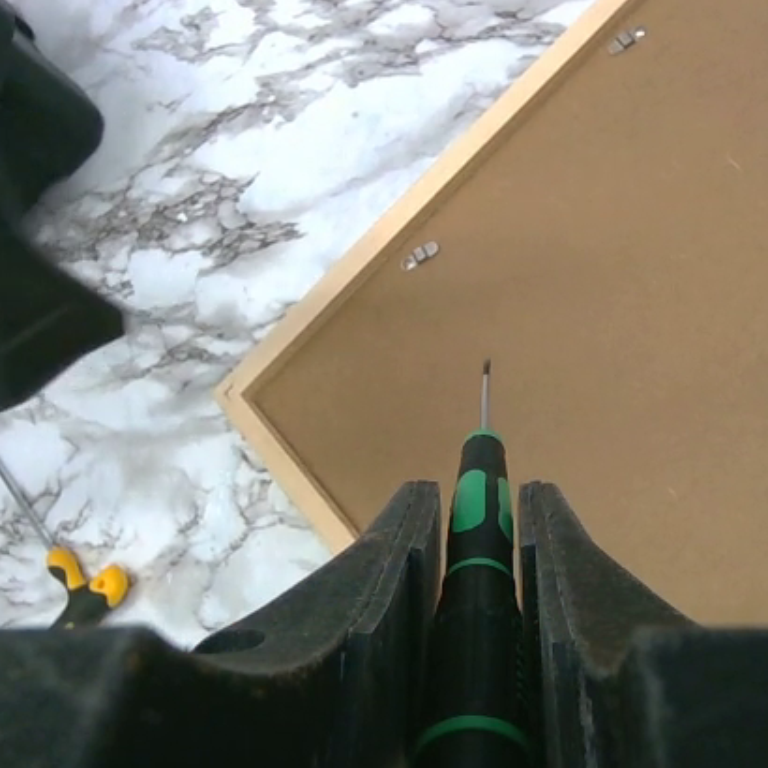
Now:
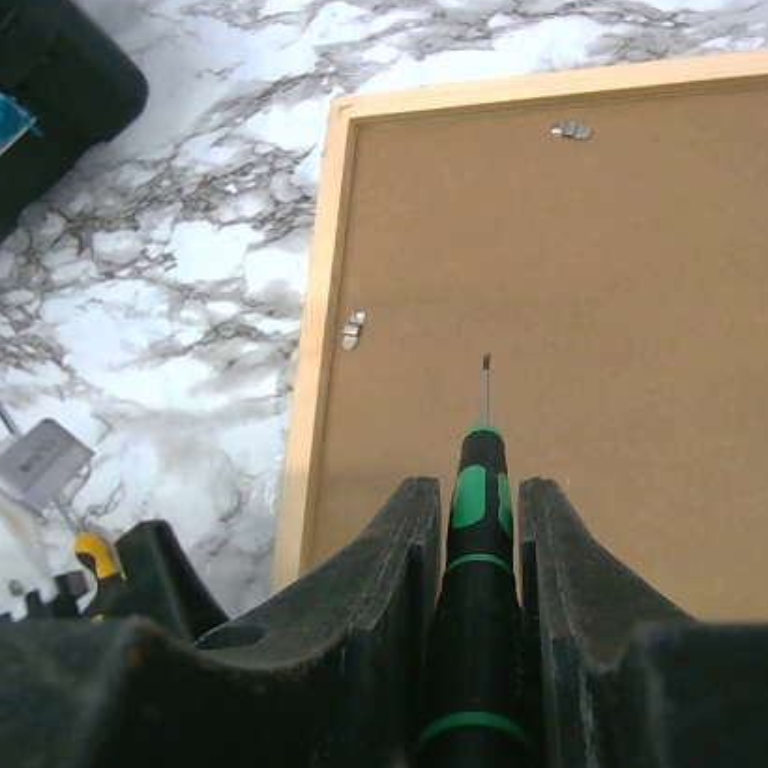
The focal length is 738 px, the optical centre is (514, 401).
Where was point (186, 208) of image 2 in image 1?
[141, 238]
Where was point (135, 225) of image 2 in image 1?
[95, 255]
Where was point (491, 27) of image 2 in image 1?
[418, 52]
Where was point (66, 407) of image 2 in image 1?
[37, 430]
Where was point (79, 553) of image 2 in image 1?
[51, 566]
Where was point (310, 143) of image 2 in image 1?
[252, 171]
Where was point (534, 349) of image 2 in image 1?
[457, 364]
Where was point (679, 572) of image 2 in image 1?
hidden
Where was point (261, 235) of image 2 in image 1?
[210, 261]
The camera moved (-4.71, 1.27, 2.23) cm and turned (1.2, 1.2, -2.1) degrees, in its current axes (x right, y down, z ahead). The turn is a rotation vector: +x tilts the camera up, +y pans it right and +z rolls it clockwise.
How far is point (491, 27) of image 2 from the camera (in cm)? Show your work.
Same point in image 1: (418, 52)
Lens distortion: small
With the camera's turn undone = (418, 52) rotated by (-1.2, -1.2, 2.1) degrees = (416, 66)
Shift in x = 416 − 491 = -75 px
Pixels from centre = 416 − 514 = -98 px
Depth = (focal length × move right − pixels from centre × move ahead) ÷ shift = (738 × (-4.71) − (-98) × 2.23) ÷ (-75) = (-3475.98 − (-218.54)) ÷ (-75) = -3257.44 ÷ (-75) = 43.4 cm
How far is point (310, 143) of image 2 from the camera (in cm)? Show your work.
Same point in image 1: (252, 171)
Lens distortion: small
With the camera's turn undone = (252, 171) rotated by (-1.2, -1.2, 2.1) degrees = (245, 176)
Shift in x = 245 − 310 = -65 px
Pixels from centre = 245 − 514 = -269 px
Depth = (focal length × move right − pixels from centre × move ahead) ÷ shift = (738 × (-4.71) − (-269) × 2.23) ÷ (-65) = (-3475.98 − (-599.87)) ÷ (-65) = -2876.11 ÷ (-65) = 44.2 cm
